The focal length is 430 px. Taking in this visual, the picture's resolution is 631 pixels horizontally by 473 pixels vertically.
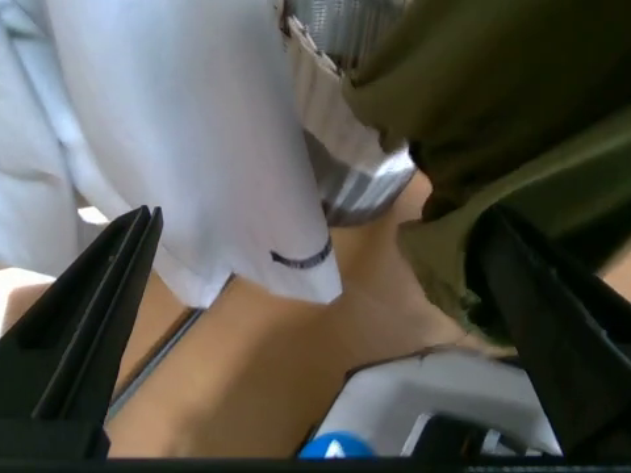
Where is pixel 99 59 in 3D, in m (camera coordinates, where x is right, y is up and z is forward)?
(-0.137, 0.112, 0.262)

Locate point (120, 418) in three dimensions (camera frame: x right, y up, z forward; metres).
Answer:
(-0.333, -0.310, 0.706)

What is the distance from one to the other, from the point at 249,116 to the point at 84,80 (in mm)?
114

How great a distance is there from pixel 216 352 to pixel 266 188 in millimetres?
512

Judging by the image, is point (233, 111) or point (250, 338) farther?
point (250, 338)

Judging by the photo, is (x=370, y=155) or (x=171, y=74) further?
(x=370, y=155)

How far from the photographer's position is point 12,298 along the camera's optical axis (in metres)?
0.790

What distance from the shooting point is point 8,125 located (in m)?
0.353

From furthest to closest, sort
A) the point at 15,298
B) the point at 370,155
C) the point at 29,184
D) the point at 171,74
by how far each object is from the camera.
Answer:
the point at 15,298, the point at 370,155, the point at 29,184, the point at 171,74

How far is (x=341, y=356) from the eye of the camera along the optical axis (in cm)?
79.9

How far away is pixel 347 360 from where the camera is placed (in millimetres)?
799

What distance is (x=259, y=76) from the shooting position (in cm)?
27.6

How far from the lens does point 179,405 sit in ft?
2.390

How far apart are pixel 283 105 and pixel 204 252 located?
21.2 cm

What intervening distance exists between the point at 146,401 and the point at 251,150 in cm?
58.8

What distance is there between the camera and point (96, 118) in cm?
31.1

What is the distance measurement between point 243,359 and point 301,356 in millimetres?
106

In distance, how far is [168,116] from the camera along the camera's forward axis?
30.1cm

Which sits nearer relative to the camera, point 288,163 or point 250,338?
point 288,163

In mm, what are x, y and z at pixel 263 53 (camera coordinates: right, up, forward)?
(-33, 114, 265)

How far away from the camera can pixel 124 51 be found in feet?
0.842

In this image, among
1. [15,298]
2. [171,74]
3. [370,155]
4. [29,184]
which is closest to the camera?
[171,74]

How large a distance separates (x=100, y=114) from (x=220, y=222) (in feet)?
0.475
